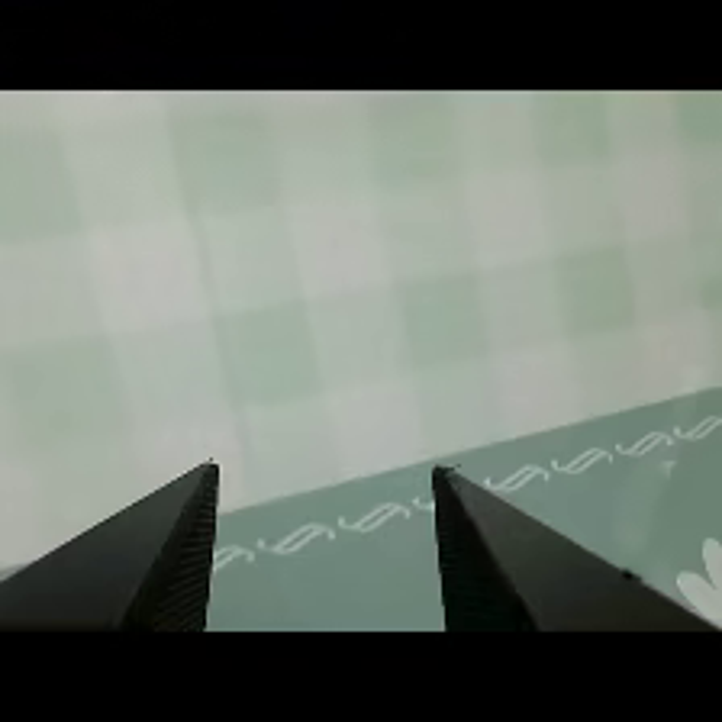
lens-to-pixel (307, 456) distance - 0.309m
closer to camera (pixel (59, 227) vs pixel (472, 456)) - pixel (59, 227)
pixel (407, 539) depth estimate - 0.325m
